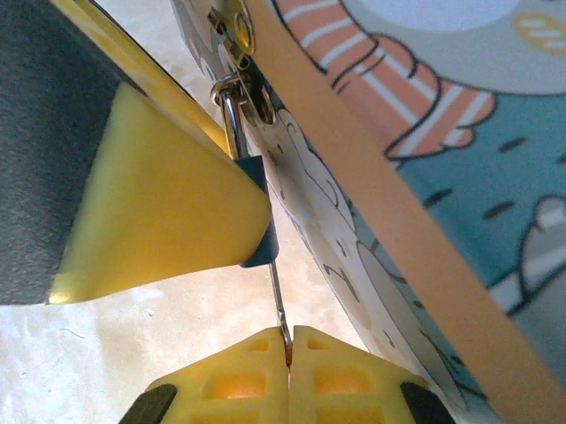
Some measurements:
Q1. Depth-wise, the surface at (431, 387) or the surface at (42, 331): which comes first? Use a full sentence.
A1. Of the surface at (42, 331) and the surface at (431, 387), the one nearer the lens is the surface at (431, 387).

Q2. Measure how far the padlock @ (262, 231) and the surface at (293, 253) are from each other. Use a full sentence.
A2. In the real scene, the padlock @ (262, 231) and the surface at (293, 253) are separated by 64 mm, point to point.

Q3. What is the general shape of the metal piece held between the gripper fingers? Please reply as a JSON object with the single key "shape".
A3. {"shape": "long and thin"}

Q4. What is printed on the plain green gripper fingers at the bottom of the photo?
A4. Nothing is visibly printed; the fingers are yellow.

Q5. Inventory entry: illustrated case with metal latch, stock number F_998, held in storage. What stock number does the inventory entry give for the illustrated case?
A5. The stock number given for the illustrated case is F_998.

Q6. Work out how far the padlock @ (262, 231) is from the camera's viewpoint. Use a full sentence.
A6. The depth at the padlock @ (262, 231) is 78 mm.

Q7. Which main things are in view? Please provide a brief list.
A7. Gripper fingers, padlock, thin metal piece, printed case, pale surface

